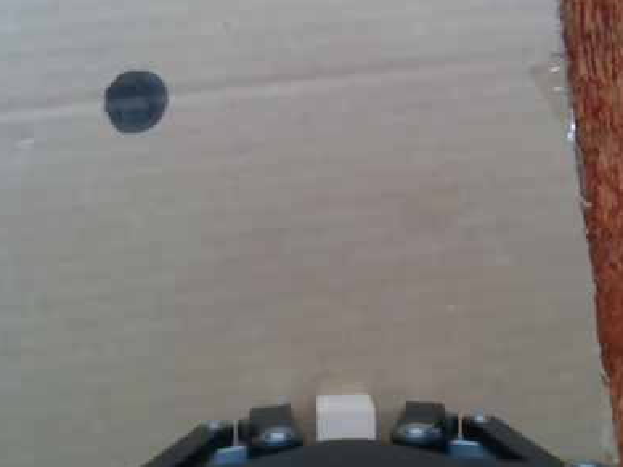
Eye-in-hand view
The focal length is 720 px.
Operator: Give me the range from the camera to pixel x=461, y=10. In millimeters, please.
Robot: About 259 mm from the camera.
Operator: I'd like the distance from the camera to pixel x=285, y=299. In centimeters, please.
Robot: Pixel x=285, y=299 sits about 26.2 cm away.
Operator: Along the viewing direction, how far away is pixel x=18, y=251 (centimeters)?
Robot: Around 26.1 cm.
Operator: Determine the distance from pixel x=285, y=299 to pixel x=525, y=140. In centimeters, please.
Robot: About 10.6 cm apart.
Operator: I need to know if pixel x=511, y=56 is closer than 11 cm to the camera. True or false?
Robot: False.
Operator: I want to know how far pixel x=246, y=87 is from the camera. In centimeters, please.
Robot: Close to 25.9 cm.
